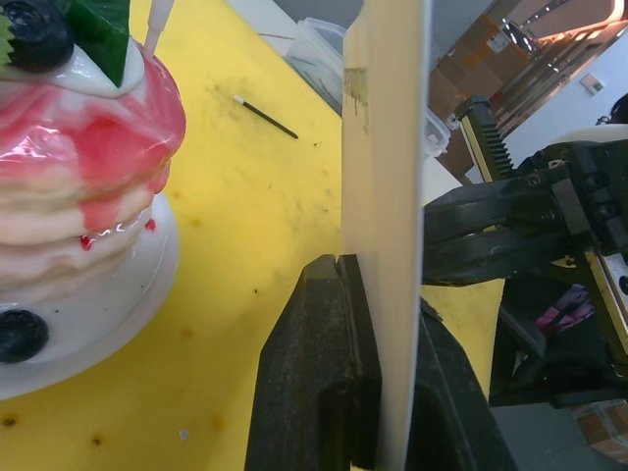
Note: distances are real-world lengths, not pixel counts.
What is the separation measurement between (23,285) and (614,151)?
0.599 ft

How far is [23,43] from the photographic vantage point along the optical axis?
70 millimetres

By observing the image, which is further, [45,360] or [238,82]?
[238,82]

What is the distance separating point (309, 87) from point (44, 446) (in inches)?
13.60

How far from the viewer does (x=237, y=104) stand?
27.1cm

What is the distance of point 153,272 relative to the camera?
137mm

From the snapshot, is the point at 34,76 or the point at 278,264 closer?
the point at 34,76

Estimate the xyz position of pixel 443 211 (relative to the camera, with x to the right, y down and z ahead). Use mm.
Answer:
(42, -8, 126)

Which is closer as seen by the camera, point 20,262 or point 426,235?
point 20,262

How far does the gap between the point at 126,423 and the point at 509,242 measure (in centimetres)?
13.4

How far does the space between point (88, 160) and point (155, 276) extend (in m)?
0.06

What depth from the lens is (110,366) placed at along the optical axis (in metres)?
0.12

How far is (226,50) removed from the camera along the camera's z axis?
0.32 meters

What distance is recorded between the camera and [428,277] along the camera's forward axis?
12.5 centimetres

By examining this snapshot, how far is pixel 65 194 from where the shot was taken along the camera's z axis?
0.08 metres

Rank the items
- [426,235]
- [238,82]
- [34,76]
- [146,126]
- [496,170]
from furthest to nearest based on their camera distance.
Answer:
[238,82] → [496,170] → [426,235] → [146,126] → [34,76]

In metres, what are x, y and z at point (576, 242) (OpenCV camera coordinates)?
(0.090, 0.003, 0.132)

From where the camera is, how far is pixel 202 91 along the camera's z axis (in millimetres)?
253

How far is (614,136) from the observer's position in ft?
0.46

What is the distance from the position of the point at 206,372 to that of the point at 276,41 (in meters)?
0.44

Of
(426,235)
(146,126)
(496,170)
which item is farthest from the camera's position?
(496,170)

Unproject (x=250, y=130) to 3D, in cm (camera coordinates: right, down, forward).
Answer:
(-4.3, -7.1, 26.0)

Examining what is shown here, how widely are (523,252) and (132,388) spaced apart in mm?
136
